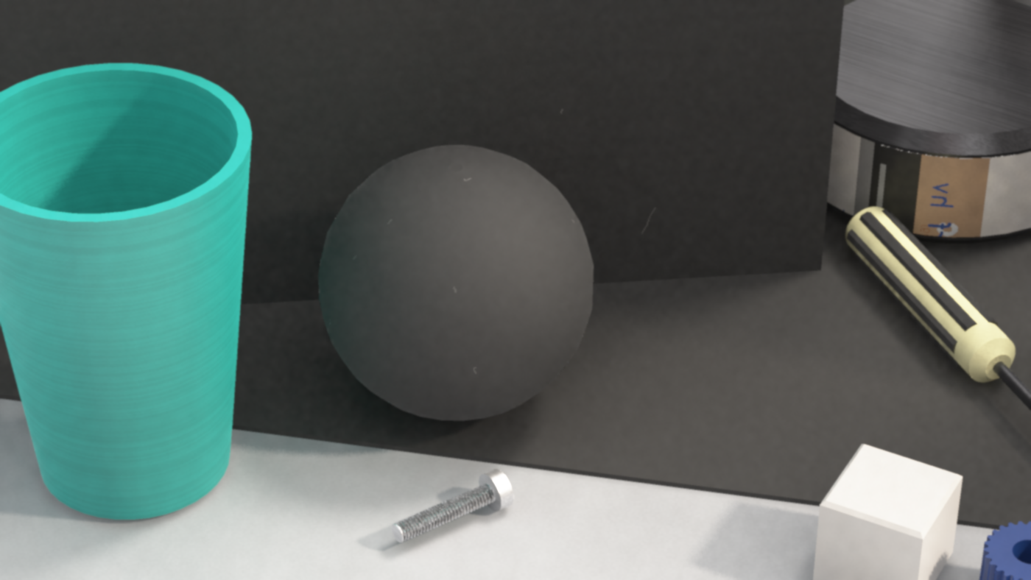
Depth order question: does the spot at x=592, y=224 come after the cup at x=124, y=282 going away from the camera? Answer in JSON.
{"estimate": true}

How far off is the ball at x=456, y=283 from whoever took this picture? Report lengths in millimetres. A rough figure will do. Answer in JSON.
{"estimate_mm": 637}

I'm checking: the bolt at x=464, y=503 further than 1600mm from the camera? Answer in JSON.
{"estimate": false}

